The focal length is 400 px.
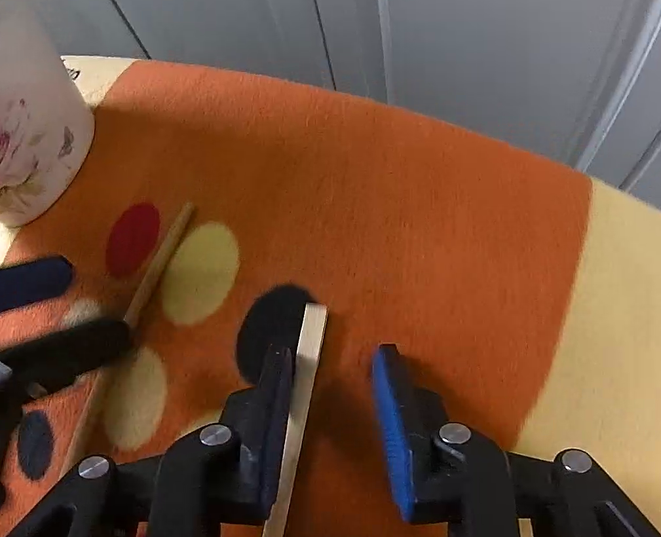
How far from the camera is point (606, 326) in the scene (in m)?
0.118

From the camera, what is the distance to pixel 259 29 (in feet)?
1.709

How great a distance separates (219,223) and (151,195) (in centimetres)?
4.2

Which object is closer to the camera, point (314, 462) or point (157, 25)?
point (314, 462)

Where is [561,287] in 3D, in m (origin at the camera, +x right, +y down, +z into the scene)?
(0.081, 0.007, 0.125)

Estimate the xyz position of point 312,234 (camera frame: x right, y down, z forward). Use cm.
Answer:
(-0.6, -1.2, 14.8)

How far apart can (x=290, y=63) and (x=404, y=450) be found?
0.613m

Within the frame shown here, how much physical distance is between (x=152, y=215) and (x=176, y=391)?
7.8 centimetres

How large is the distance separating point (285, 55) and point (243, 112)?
45.6cm

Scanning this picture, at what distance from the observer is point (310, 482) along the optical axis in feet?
0.386

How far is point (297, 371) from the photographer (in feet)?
0.418

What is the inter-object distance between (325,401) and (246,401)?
3.8 centimetres

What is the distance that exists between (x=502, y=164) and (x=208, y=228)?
0.120m

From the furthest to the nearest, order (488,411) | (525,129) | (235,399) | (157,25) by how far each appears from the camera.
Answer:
(157,25), (525,129), (488,411), (235,399)

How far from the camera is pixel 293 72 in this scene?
1.924 ft

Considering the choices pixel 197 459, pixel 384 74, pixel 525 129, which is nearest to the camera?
pixel 197 459

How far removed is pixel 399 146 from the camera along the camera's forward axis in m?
0.156

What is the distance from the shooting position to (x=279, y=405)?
0.096 meters

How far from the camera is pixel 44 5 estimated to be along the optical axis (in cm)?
44.9

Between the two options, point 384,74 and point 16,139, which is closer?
point 16,139

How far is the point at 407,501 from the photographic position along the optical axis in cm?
6.8

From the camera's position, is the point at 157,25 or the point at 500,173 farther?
the point at 157,25

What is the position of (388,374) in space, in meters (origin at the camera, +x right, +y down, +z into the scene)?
(0.015, 0.028, 0.105)
